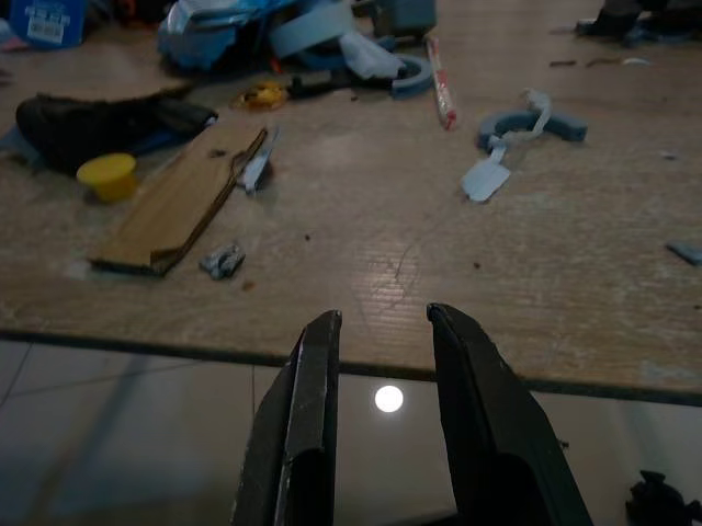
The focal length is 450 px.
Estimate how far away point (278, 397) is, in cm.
7.7
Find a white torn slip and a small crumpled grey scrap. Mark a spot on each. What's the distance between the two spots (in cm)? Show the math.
White torn slip: at (483, 179), depth ≈ 24.0 cm
Small crumpled grey scrap: at (222, 262), depth ≈ 20.0 cm
Offset in the image plane ≈ 13.6 cm
Depth offset = 24.0 - 20.0 = 4.0 cm
Distance = √(offset in the image plane² + depth offset²) = √(13.6² + 4.0²) = 14.2 cm
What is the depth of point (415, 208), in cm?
22.3
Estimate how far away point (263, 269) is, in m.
0.196
